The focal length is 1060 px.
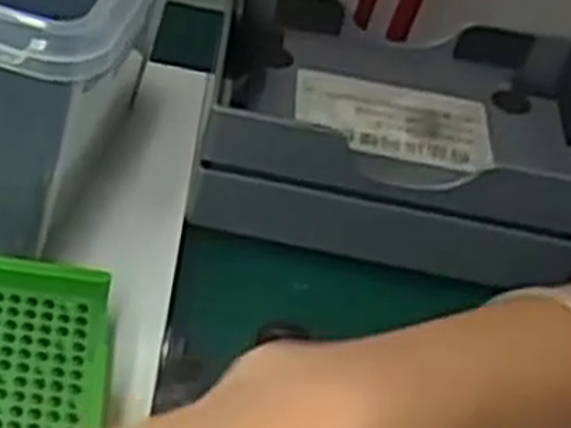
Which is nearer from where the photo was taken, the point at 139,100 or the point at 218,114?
the point at 218,114

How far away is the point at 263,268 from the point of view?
436 millimetres

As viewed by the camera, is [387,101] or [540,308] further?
[387,101]

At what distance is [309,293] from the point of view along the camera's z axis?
43.5cm

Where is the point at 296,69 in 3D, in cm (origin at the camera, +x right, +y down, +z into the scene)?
(0.4, -6.2, 47.1)

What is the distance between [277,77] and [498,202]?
4.22 inches

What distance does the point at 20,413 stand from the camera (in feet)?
1.074

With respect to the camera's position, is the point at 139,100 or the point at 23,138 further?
the point at 139,100

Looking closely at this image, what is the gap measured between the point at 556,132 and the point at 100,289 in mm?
209

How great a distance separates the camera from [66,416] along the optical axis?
1.092 ft

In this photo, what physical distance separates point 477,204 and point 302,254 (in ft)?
0.228

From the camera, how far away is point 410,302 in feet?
1.477

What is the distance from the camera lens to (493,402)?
0.916 feet

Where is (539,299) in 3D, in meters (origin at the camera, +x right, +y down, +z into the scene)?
(0.072, 0.025, 0.334)

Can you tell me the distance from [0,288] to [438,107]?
0.670 ft

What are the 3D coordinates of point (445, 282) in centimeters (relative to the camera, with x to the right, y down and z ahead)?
(6.2, 2.8, 45.0)

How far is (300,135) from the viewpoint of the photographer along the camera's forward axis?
0.405 metres

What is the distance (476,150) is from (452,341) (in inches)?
6.30

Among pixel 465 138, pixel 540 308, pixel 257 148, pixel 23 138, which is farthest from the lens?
pixel 465 138

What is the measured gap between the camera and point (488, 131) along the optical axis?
18.11 inches

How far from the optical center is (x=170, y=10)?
570 mm

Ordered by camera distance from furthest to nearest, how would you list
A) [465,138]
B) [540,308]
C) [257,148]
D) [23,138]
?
1. [465,138]
2. [257,148]
3. [23,138]
4. [540,308]
